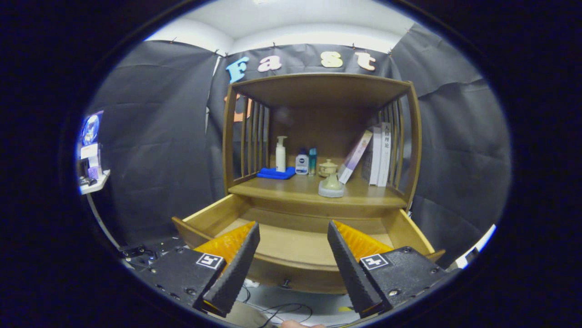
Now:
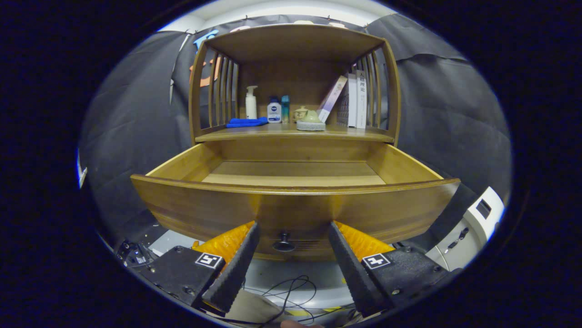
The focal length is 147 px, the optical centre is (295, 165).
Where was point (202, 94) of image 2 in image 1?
[236, 130]
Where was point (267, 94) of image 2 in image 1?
[296, 143]
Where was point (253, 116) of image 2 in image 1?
[282, 169]
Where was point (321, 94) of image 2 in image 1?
[347, 147]
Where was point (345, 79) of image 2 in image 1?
[370, 134]
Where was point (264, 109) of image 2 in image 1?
[293, 159]
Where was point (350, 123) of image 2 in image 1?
[371, 181]
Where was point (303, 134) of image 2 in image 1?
[323, 202]
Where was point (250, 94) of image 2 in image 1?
[280, 144]
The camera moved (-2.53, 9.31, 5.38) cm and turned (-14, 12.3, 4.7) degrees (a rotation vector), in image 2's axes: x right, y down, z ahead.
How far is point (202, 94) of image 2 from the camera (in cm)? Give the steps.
Match in image 1: (236, 130)
Lens distortion: too large to triangulate
Depth ~ 81.2 cm
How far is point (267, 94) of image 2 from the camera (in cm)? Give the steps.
Match in image 1: (296, 143)
Lens distortion: too large to triangulate
Depth ~ 59.1 cm
